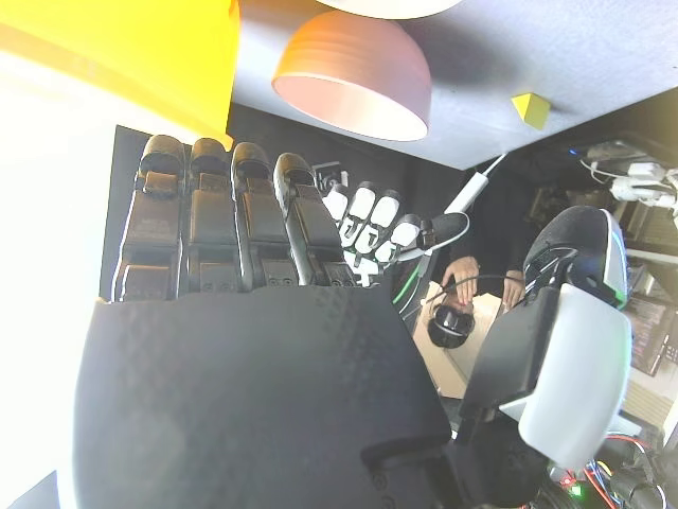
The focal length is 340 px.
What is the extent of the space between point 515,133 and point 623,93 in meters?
0.174

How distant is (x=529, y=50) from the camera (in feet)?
0.910

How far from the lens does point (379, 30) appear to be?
0.268 metres

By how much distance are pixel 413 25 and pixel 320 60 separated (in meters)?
0.102

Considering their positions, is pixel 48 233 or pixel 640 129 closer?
pixel 48 233

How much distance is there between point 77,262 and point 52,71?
1.741 feet

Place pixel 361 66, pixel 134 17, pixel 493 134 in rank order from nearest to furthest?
1. pixel 134 17
2. pixel 361 66
3. pixel 493 134

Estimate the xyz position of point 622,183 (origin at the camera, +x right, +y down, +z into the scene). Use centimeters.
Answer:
(85.6, -27.2, 98.3)

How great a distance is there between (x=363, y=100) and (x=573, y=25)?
0.209 meters

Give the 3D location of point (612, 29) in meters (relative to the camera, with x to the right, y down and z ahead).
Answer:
(0.192, -0.173, 0.222)

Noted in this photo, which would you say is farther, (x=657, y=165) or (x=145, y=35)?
(x=657, y=165)

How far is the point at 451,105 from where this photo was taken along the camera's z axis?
43.4 centimetres

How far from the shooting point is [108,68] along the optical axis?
15.8 cm

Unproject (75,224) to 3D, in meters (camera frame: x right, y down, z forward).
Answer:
(-0.443, -0.082, 0.545)

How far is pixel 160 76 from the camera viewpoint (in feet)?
0.619

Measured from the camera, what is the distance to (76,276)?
0.556 metres

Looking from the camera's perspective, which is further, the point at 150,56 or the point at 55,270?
the point at 55,270

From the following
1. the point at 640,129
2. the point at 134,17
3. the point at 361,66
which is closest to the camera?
the point at 134,17

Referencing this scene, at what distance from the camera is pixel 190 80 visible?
212 millimetres

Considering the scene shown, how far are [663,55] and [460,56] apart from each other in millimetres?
159

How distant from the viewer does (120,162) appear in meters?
0.590

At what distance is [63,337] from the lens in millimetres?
567

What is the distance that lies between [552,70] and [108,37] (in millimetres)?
345
